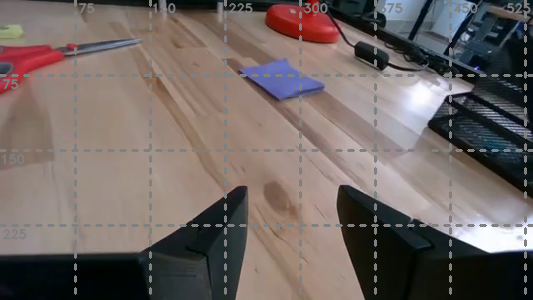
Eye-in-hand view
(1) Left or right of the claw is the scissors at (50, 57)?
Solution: left
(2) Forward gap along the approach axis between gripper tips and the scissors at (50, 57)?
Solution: approx. 16.9 cm
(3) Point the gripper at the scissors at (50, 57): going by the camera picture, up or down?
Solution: up
